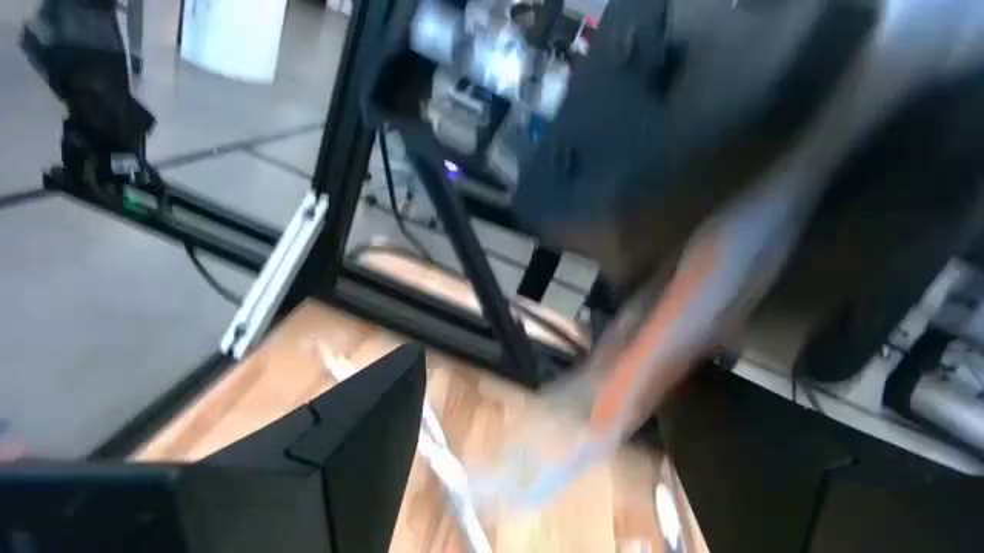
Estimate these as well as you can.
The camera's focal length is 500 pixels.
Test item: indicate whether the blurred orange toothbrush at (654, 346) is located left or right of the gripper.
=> right
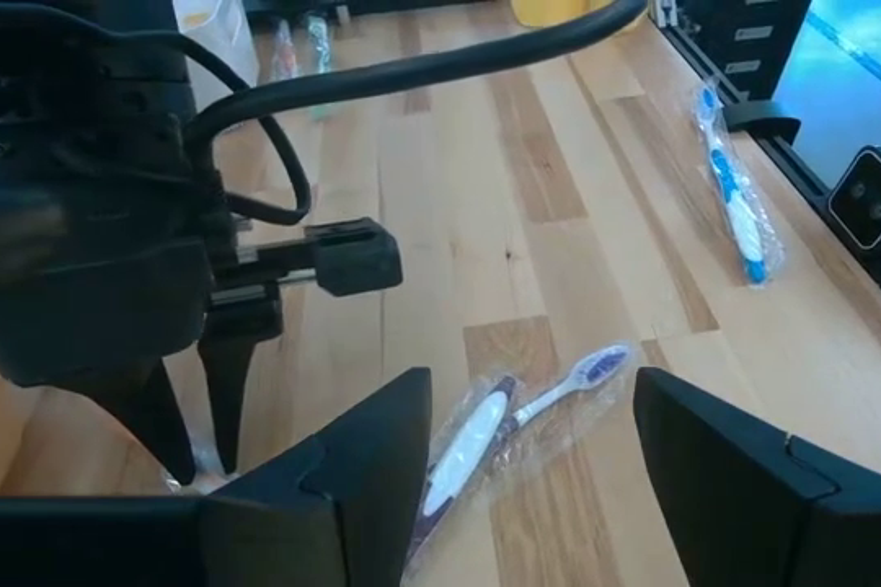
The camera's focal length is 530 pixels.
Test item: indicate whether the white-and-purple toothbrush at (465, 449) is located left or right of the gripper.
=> left
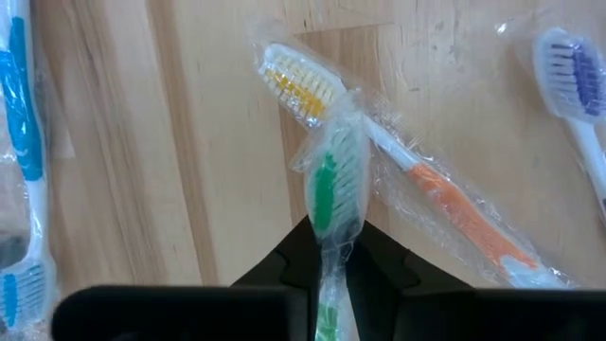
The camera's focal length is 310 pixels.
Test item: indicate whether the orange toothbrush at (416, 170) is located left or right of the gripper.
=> right
